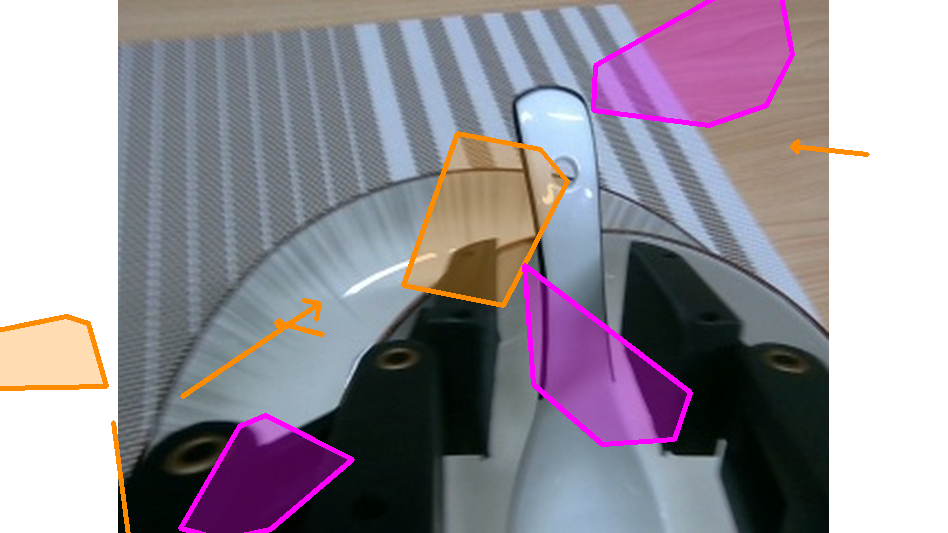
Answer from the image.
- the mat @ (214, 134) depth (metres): 0.21
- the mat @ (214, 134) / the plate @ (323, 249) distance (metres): 0.10
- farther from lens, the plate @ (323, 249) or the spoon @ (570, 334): plate
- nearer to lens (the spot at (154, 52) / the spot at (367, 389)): spot at (367, 389)
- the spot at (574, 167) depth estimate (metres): 0.09
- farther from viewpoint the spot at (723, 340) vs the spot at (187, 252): spot at (187, 252)
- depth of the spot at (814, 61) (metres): 0.26
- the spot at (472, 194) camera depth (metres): 0.17
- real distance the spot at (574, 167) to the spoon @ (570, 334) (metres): 0.03
